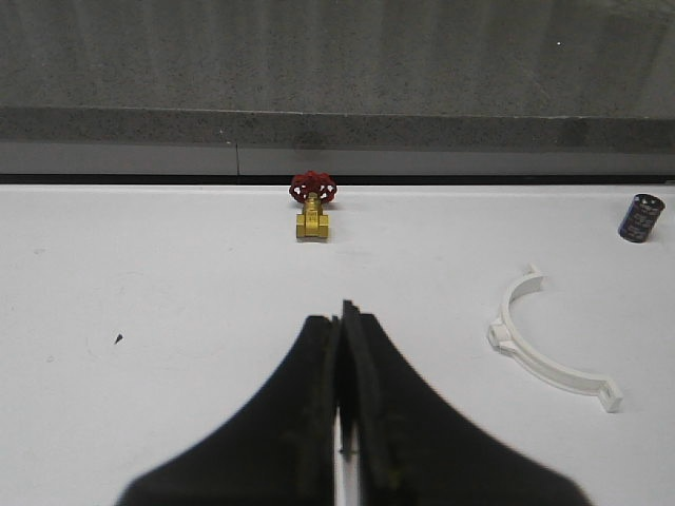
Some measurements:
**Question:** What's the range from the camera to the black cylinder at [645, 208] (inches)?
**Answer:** 20.7 in

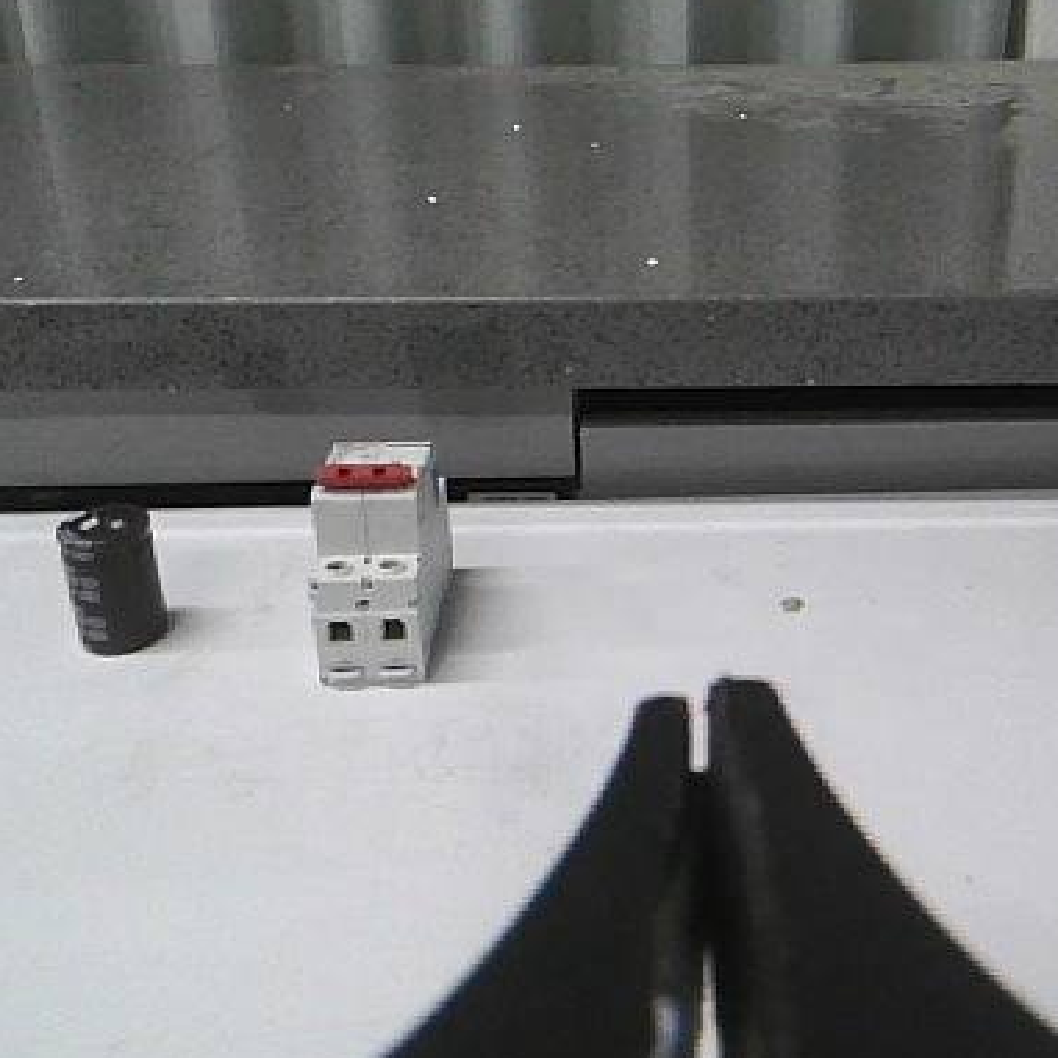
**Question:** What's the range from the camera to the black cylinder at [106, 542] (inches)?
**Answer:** 18.0 in

